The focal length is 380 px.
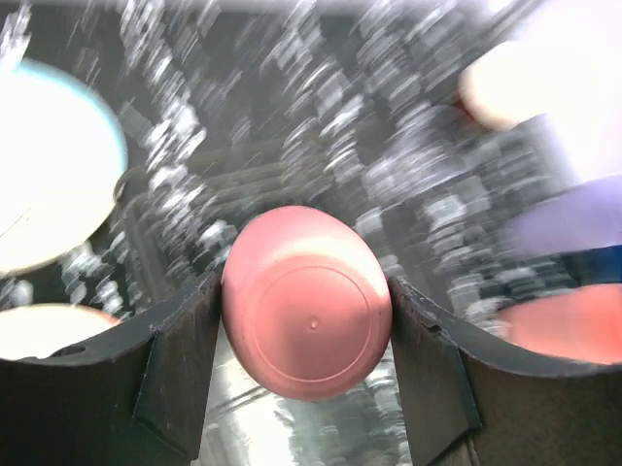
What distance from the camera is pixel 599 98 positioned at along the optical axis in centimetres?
63.1

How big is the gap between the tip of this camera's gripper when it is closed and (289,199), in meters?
0.325

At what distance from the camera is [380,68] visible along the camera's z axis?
1.934ft

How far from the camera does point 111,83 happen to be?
1.417 ft

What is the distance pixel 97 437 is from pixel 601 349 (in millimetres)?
488

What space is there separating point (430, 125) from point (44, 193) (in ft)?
1.692

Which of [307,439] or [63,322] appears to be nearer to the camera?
[63,322]

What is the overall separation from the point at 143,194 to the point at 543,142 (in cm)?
67.2

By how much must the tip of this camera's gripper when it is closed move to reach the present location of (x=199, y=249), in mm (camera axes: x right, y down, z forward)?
(-121, -5, 262)

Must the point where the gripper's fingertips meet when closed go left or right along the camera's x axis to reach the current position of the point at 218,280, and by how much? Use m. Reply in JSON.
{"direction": "left", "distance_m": 0.032}

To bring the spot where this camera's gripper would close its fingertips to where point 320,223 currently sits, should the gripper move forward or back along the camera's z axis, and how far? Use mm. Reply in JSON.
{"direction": "back", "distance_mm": 18}

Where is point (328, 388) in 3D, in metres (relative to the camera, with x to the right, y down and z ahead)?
(0.005, 0.049, 0.122)

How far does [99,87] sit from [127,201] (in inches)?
5.57

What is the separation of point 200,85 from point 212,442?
1.327 feet

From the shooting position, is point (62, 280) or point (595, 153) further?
point (595, 153)

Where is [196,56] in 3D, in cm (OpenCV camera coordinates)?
(-14.8, -23.0, 48.1)

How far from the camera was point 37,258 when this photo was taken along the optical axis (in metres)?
0.349

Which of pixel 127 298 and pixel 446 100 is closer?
pixel 127 298

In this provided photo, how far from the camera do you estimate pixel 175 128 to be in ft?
1.452

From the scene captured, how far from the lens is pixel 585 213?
0.493 metres

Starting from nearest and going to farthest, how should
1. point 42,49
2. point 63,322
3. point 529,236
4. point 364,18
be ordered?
point 63,322
point 42,49
point 529,236
point 364,18

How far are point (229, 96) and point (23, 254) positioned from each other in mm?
287

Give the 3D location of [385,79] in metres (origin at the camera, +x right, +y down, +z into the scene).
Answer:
(0.113, -0.245, 0.586)

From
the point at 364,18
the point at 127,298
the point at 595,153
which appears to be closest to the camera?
the point at 127,298

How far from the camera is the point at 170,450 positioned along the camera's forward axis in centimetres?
8.9

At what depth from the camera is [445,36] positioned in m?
0.671

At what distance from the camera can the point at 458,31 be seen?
0.687m
